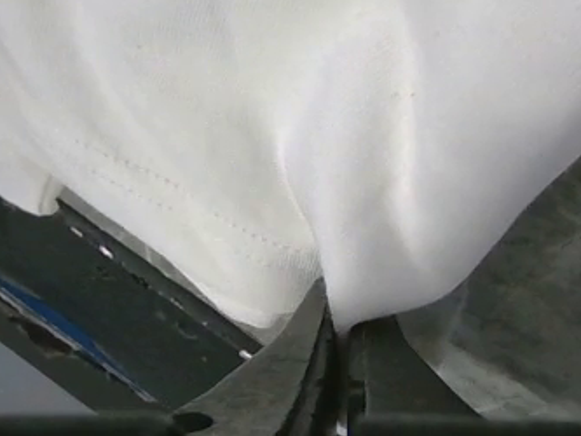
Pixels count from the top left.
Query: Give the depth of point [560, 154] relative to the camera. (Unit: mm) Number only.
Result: 96
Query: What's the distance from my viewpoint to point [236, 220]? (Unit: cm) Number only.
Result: 15.0
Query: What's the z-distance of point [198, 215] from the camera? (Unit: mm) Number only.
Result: 156
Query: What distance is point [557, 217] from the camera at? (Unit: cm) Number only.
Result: 10.9
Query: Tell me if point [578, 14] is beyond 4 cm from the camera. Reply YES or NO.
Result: YES
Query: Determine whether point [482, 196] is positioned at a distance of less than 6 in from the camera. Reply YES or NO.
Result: YES
